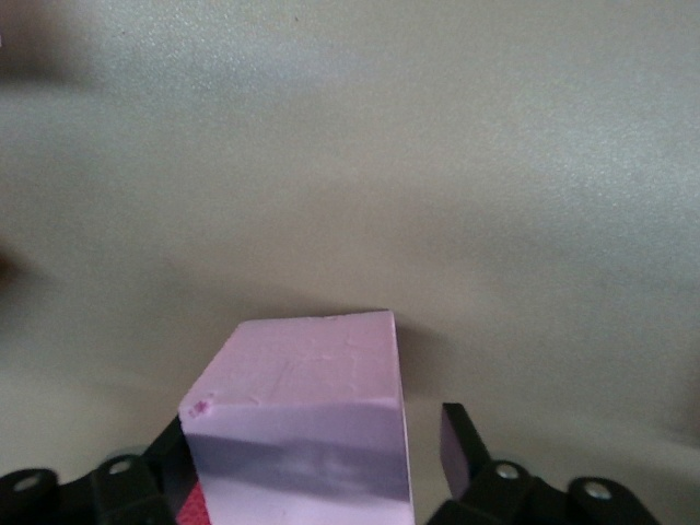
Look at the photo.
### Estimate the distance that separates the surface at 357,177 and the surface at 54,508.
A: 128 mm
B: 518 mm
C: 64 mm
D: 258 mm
A

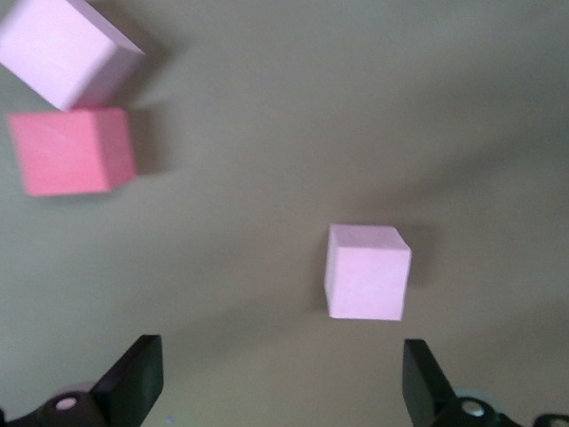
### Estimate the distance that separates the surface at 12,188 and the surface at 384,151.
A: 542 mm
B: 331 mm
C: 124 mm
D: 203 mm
B

